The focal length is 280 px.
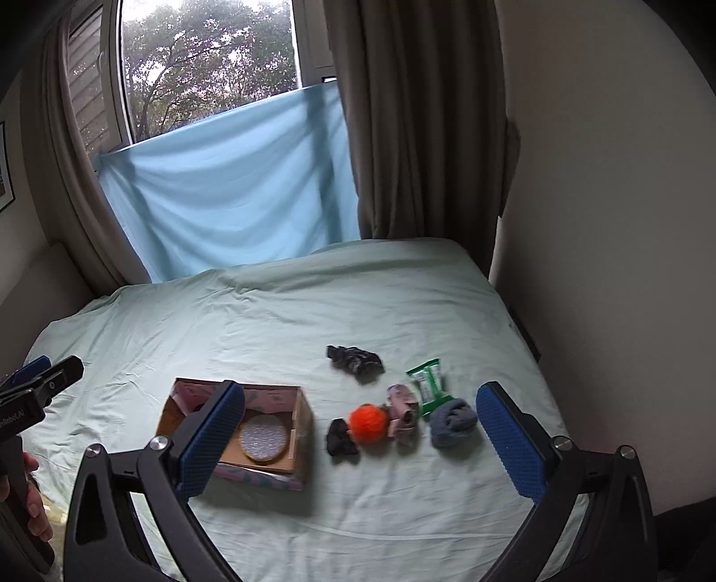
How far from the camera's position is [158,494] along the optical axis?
0.046 metres

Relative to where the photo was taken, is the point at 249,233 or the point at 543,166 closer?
the point at 543,166

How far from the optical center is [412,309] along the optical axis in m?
0.711

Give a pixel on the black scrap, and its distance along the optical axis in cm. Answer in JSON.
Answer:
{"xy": [341, 437], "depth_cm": 46.6}

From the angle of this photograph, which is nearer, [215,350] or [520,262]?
[215,350]

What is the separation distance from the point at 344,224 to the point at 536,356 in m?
0.910

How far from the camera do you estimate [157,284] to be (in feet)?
3.155

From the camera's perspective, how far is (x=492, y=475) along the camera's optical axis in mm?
376

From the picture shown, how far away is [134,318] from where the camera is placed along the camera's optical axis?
81.8cm

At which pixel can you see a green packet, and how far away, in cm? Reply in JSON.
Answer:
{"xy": [427, 381], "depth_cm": 51.8}

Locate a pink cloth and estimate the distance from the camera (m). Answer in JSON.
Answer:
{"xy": [402, 410], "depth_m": 0.461}

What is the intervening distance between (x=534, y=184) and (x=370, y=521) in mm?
958

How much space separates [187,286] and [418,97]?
3.493 ft

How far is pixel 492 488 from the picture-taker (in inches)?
14.02

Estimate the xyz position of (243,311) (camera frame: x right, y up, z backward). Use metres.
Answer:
(-0.345, -0.020, -0.778)

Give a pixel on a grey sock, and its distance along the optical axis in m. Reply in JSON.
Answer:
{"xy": [452, 421], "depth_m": 0.412}

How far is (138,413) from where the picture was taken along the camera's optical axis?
520 millimetres

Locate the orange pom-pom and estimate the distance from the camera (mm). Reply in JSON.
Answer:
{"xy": [367, 423], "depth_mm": 448}

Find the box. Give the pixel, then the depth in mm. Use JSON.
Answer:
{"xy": [302, 430], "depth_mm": 448}

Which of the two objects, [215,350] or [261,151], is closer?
[215,350]

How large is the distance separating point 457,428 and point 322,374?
12.46 inches

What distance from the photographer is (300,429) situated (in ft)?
1.437

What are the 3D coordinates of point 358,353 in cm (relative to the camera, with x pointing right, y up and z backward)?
(0.2, -10.5, -58.8)
